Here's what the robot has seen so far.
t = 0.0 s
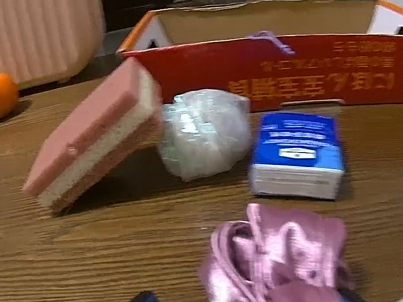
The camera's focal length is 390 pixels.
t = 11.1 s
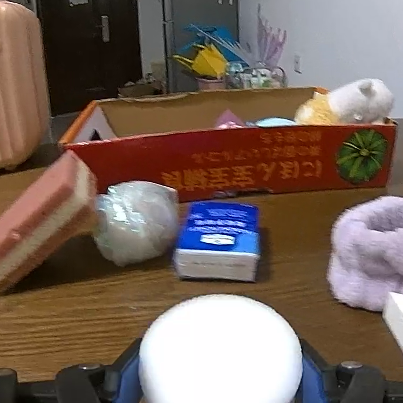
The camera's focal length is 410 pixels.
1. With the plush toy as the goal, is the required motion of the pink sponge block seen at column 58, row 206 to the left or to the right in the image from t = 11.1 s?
right
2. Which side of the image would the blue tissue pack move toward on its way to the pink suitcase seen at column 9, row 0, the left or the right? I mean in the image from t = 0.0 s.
left
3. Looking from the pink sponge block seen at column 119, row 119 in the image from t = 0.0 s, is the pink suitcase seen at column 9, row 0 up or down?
up
